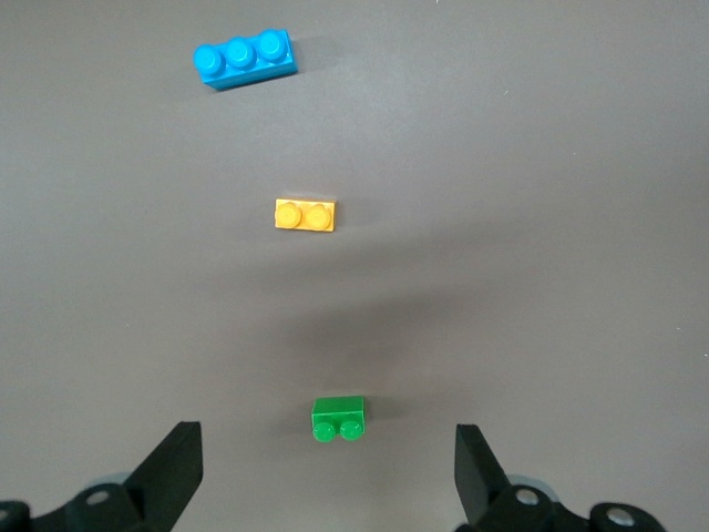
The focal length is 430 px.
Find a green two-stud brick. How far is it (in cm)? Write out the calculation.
Position in the image: (338, 419)
Edge pixels: (311, 420), (364, 417)
Apparent size = √((364 − 311)² + (420 − 417)²) = 53 px
Actual size ≈ 6.4 cm
Distance = focal length × actual size ÷ apparent size = 430 × 6.4 ÷ 53 = 51.9 cm
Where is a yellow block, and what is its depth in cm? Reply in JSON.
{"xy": [307, 214], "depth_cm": 46.0}
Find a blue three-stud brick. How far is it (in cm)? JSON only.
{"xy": [245, 58], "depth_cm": 40.9}
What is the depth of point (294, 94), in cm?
46.5
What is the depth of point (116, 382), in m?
0.55
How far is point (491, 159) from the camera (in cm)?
48.1
